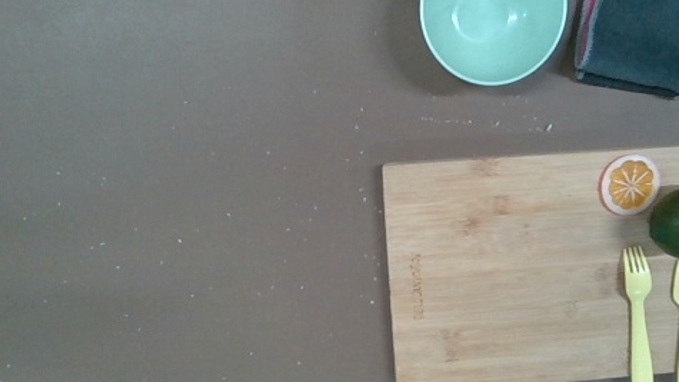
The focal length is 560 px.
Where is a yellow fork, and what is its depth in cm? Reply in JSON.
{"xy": [638, 278], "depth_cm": 53.2}
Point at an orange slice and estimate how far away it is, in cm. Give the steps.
Pixel: (628, 188)
Opposite edges: (601, 185), (659, 185)
Size in pixels = 659 - 601 = 58 px
True size: about 5.6 cm
Distance from the camera = focal length * true size / size in pixels = 560 * 5.6 / 58 = 54.1 cm
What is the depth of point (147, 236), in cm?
53.0
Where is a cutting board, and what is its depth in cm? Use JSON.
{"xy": [505, 245], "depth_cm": 53.0}
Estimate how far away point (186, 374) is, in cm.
56.6
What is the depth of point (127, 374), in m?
0.563
